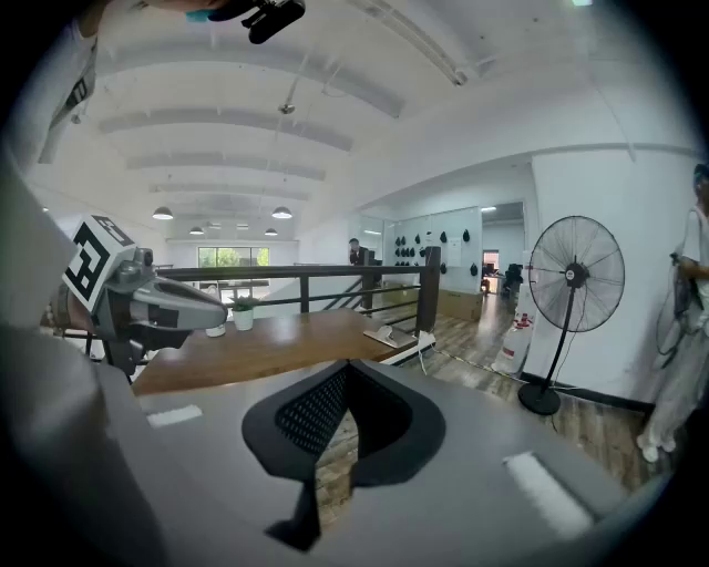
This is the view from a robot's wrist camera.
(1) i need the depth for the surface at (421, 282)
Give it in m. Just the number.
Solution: 1.87
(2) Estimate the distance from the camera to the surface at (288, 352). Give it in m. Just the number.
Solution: 0.55
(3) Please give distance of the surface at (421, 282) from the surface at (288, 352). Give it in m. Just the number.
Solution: 1.70
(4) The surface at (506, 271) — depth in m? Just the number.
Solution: 3.25
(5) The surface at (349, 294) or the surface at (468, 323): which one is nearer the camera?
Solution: surface at (349, 294)
